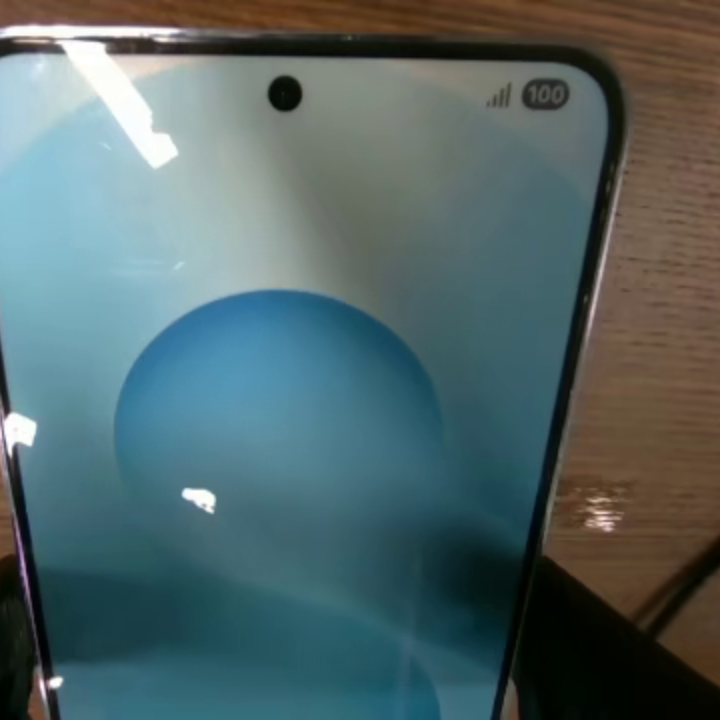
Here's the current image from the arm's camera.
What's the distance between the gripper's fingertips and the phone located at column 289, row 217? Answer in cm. The fingertips are 5.5 cm from the phone.
